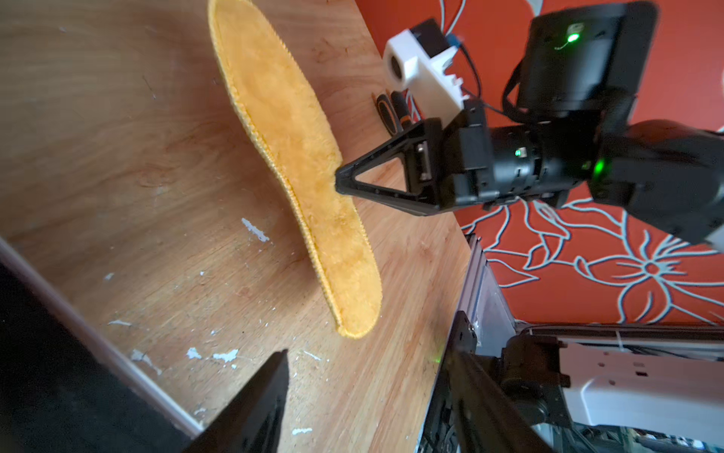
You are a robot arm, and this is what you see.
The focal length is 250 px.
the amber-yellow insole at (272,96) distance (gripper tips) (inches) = 6.3
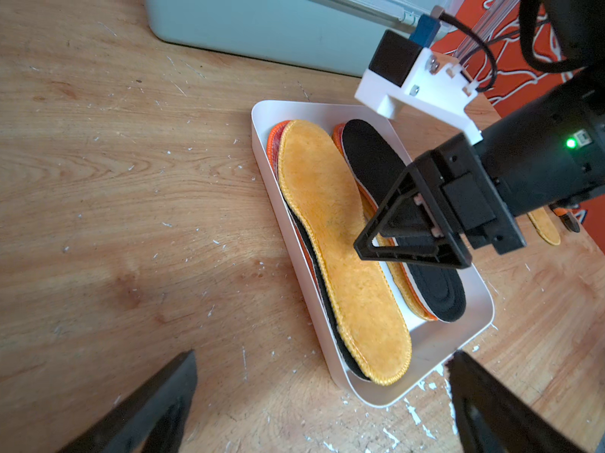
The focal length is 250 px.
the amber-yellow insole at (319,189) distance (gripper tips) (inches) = 6.4
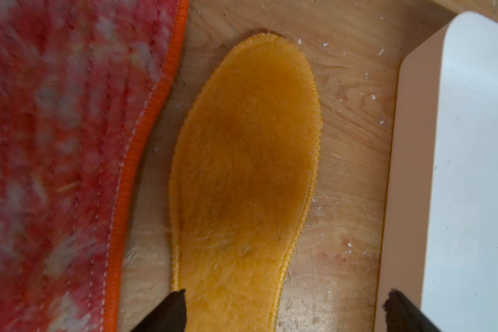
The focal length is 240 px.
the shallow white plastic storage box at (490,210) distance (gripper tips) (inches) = 8.6
